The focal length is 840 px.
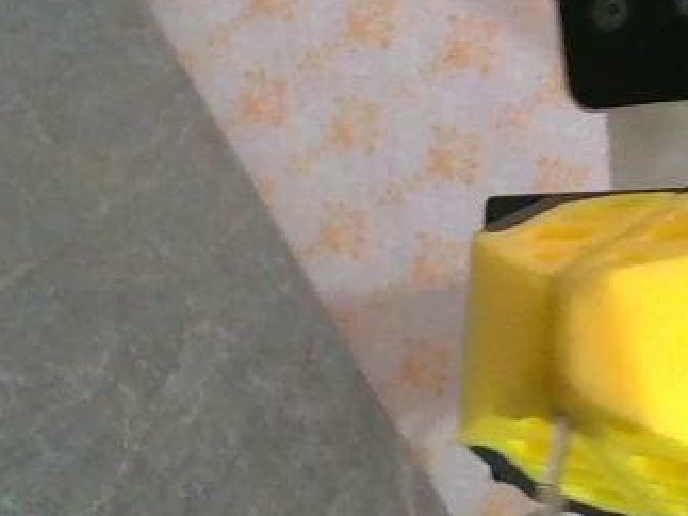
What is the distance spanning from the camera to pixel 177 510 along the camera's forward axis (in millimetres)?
461

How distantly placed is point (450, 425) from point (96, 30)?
0.434 metres

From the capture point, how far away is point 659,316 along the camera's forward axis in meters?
0.095

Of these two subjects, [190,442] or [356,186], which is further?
[356,186]

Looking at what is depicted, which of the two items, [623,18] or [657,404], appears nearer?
[657,404]

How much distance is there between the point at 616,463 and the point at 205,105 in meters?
0.685

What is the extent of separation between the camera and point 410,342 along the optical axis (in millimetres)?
746

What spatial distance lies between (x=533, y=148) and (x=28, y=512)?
0.468 m

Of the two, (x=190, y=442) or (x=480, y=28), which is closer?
(x=190, y=442)

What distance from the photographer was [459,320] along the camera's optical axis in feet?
2.380

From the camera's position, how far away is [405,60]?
0.725 meters

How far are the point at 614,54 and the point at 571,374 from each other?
9.8 cm

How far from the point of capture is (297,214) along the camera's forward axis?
0.781 m

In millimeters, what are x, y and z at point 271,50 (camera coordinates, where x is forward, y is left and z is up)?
(776, 64, 189)

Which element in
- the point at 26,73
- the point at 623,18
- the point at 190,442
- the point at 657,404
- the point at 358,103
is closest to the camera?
the point at 657,404

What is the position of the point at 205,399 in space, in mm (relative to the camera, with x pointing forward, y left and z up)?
(530, 84, -87)

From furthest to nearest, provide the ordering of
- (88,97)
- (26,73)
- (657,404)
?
(88,97) > (26,73) > (657,404)

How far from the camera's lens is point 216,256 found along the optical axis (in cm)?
63.1

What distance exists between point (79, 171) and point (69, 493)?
0.222 metres

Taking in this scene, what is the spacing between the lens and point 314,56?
0.760 metres

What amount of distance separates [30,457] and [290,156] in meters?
0.428

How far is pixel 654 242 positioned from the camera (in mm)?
111

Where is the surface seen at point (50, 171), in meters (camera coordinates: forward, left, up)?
(0.530, 0.176, 0.052)
